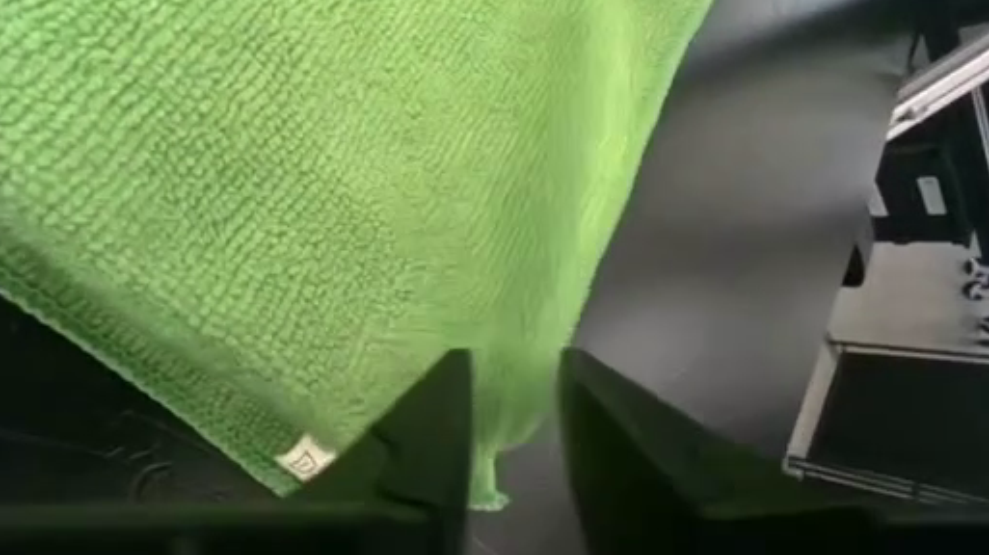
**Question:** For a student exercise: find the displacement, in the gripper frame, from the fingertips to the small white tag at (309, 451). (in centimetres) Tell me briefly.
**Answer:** The fingertips need to go 4.2 cm to the left, 2.5 cm down and 1.3 cm forward.

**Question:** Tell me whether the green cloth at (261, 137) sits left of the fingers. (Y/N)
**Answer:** Y

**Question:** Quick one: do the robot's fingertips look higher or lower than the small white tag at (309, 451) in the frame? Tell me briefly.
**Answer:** The robot's fingertips are higher in the frame.

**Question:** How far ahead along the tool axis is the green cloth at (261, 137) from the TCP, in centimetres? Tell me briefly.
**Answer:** Still 3.1 cm.

